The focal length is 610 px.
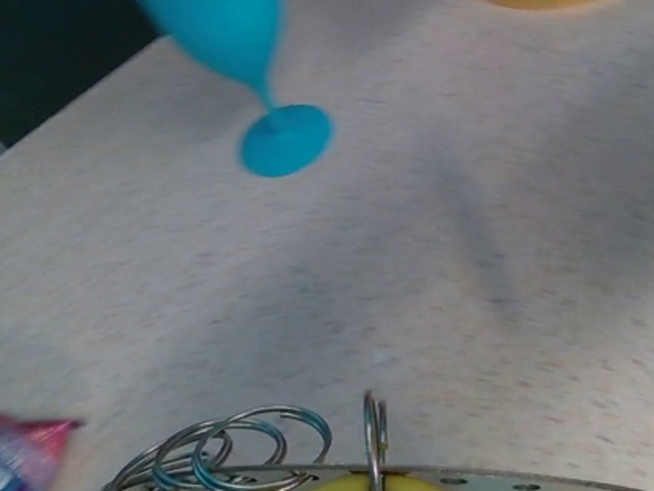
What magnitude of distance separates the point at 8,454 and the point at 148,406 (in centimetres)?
7.5

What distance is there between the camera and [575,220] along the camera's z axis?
0.347 meters

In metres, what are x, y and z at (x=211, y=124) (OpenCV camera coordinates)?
(-0.093, -0.097, 0.505)

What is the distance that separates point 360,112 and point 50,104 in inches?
12.09

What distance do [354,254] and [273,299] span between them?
0.189 ft

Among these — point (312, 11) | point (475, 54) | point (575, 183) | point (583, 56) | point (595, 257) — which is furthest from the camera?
point (312, 11)

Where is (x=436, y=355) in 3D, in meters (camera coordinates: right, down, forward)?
(0.060, 0.060, 0.322)

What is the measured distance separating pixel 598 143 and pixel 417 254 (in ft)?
0.450

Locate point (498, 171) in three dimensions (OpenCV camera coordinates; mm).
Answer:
(111, -48, 387)

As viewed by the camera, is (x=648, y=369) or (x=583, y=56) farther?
(x=583, y=56)

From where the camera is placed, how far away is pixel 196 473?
4.38 inches

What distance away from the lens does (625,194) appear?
13.67 inches

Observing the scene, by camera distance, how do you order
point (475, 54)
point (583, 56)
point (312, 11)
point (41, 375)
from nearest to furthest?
point (41, 375) < point (583, 56) < point (475, 54) < point (312, 11)

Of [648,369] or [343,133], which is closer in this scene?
[648,369]

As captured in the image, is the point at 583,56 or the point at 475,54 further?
the point at 475,54

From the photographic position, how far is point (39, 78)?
56.7 centimetres

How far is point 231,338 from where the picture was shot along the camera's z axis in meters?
0.371

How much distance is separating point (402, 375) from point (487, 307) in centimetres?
6.1

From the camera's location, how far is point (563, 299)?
1.046ft

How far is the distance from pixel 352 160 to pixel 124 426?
0.751 ft

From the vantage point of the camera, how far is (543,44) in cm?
44.7

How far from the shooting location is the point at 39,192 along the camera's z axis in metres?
0.519

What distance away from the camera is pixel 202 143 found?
494 mm
